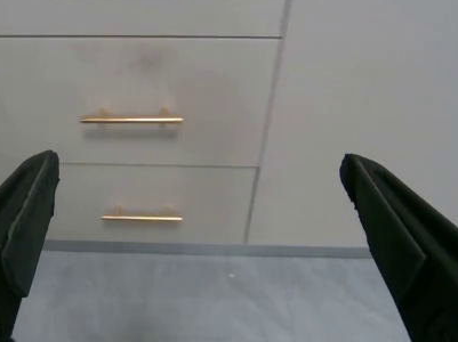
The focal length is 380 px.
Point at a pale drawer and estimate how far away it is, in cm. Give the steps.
Pixel: (66, 76)
Edges: (3, 100), (267, 102)
Apparent span = √((267 − 3)² + (102 − 100)²) = 264 px
Real span ≈ 39.7 cm
Distance = focal length × real span ÷ apparent span = 380 × 39.7 ÷ 264 = 57.1 cm
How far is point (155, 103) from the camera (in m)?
0.560
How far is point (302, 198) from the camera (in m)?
0.692
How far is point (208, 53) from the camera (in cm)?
50.2
